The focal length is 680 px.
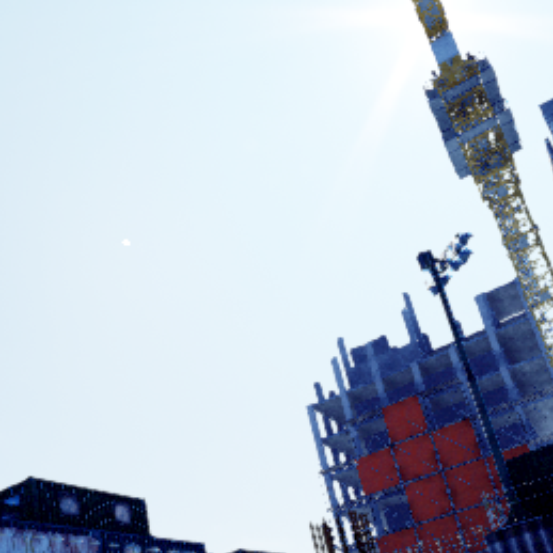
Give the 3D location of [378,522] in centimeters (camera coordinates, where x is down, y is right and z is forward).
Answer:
(2409, 1002, 6269)

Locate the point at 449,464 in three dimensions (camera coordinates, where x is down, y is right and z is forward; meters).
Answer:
(17.50, 15.94, 60.08)

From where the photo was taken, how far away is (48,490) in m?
23.0

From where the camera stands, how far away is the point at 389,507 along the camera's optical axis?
66.9m

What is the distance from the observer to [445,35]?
66426 mm

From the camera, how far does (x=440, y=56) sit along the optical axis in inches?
2586

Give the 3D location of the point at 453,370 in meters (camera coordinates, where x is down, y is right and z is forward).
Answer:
(10.26, 18.48, 70.12)

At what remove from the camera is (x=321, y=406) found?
7225 centimetres

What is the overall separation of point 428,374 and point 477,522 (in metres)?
18.2

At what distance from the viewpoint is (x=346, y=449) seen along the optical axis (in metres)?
73.8

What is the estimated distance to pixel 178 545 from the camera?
77.8 ft

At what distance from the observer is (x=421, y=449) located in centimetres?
6188

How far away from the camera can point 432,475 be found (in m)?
60.9
